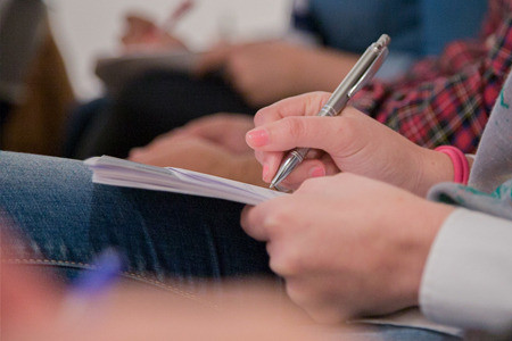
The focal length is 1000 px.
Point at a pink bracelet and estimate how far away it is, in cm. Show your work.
Position in the image: (456, 163)
Opposite edges: (446, 146), (468, 182)
Span in the image = √((468 − 446)² + (182 − 146)²) = 42 px
True span ≈ 3.0 cm
Depth = focal length × true span ÷ span in the image = 1000 × 3.0 ÷ 42 = 71.4 cm
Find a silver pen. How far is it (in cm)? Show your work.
Position in the image: (340, 98)
Opposite edges: (271, 188), (388, 35)
Span in the image = √((388 − 271)² + (188 − 35)²) = 193 px
True span ≈ 13.8 cm
Depth = focal length × true span ÷ span in the image = 1000 × 13.8 ÷ 193 = 71.5 cm
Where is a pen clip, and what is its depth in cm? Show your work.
Position in the image: (369, 72)
Opposite edges: (348, 97), (387, 49)
Span in the image = √((387 − 348)² + (97 − 49)²) = 62 px
True span ≈ 4.4 cm
Depth = focal length × true span ÷ span in the image = 1000 × 4.4 ÷ 62 = 71.0 cm
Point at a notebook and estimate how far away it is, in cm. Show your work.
Position in the image: (173, 181)
Opposite edges: (84, 163), (282, 194)
Span in the image = √((282 − 84)² + (194 − 163)²) = 200 px
True span ≈ 12.1 cm
Depth = focal length × true span ÷ span in the image = 1000 × 12.1 ÷ 200 = 60.5 cm
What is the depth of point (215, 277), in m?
0.66
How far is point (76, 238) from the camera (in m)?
0.65
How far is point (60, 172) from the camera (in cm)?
67.9
